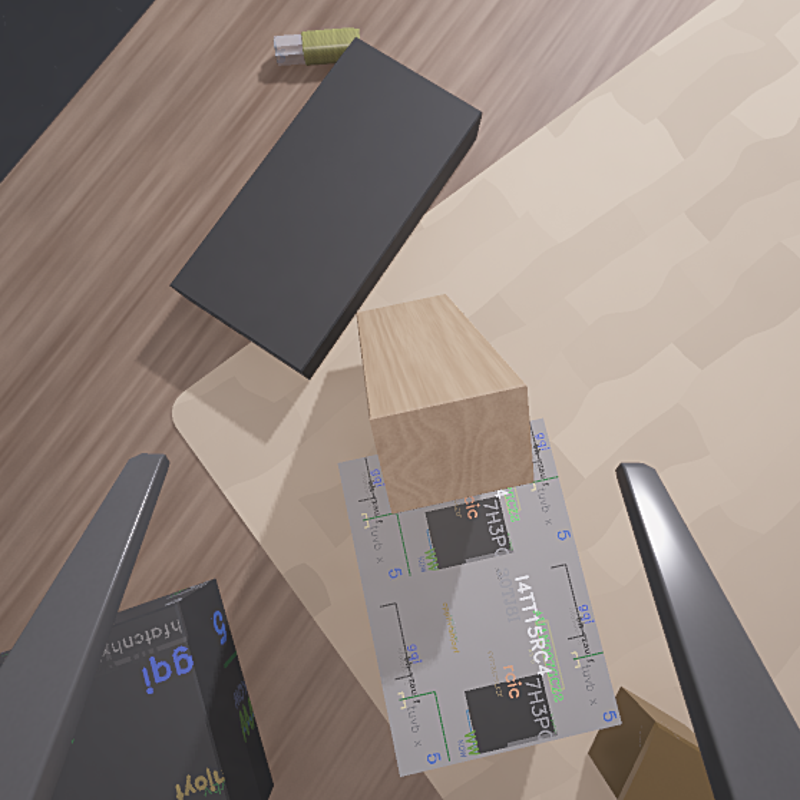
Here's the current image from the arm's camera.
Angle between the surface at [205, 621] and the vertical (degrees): 0 degrees
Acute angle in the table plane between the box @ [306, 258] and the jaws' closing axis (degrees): 58 degrees
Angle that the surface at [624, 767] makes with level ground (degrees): 89 degrees
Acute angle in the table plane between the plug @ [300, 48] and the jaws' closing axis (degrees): 6 degrees
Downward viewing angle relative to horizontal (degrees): 83 degrees
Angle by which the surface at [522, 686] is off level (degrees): 0 degrees
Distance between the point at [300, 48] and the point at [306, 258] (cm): 12 cm
